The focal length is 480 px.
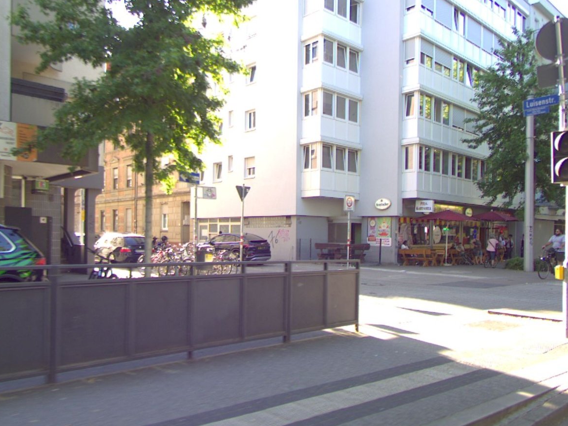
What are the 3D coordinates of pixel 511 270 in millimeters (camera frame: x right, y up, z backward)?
(9702, -2442, -22281)

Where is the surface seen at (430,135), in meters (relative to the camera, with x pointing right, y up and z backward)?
(7.62, 3.91, -27.01)

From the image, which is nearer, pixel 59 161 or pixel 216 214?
pixel 59 161

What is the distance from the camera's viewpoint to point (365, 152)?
91.0 ft

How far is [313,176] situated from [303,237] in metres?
3.22

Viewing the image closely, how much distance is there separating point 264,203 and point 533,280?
1390 cm

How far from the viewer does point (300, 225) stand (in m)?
26.4

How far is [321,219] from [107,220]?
73.9 feet

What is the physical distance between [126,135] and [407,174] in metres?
18.3

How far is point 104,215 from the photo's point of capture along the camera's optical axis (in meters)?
41.9

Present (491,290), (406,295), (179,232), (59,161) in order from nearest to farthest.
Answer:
(59,161) < (406,295) < (491,290) < (179,232)

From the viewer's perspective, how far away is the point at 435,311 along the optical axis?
9908mm

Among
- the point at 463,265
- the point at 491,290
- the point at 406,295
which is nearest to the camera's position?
the point at 406,295

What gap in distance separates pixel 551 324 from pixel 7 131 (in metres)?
11.1

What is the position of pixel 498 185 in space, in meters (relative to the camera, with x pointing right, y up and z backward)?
(11.02, 1.33, -27.00)

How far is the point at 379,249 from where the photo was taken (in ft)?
89.1

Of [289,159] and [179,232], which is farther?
[179,232]

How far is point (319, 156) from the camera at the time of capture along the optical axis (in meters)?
25.5

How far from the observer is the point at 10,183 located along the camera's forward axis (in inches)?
537

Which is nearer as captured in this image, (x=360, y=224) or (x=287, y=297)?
(x=287, y=297)

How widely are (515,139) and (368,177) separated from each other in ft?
23.2

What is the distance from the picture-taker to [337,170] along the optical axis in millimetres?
26491

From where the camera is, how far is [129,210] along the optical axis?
39063 millimetres
